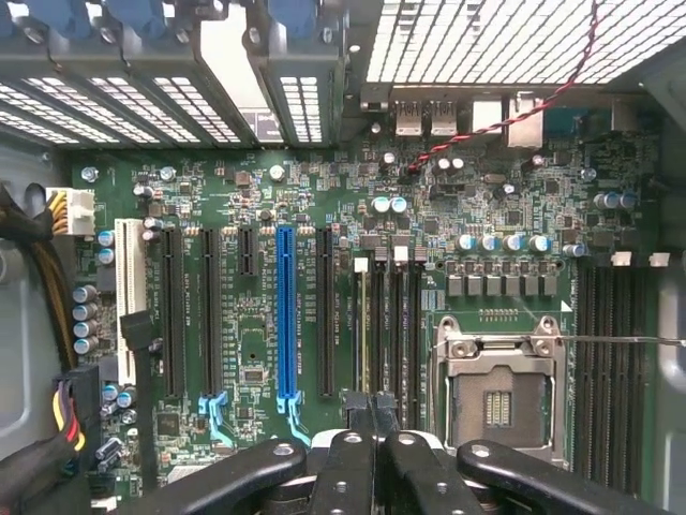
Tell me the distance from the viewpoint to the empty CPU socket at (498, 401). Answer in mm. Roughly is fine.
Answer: 232 millimeters
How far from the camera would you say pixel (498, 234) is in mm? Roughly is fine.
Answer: 231 millimeters
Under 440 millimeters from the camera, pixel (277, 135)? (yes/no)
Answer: Yes
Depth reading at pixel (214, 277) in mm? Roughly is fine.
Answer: 220 millimeters
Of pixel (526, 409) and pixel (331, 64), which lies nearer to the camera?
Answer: Pixel (331, 64)
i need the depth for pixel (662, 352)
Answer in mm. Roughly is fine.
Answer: 235 millimeters
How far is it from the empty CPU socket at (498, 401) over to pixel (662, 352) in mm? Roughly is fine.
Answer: 97 millimeters
